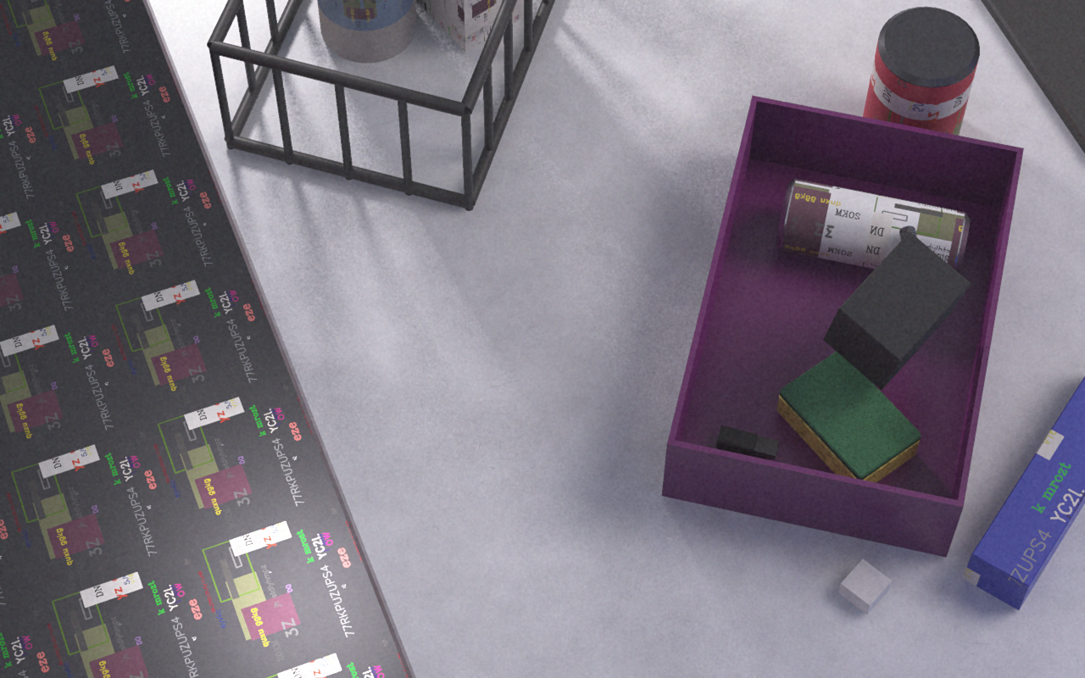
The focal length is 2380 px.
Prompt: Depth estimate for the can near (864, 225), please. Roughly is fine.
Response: Roughly 1.7 meters.

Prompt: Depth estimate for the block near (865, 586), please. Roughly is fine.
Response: Roughly 1.6 meters.

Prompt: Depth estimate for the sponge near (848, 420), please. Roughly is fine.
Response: Roughly 1.7 meters.

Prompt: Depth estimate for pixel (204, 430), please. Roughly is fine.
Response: Roughly 2.7 meters.

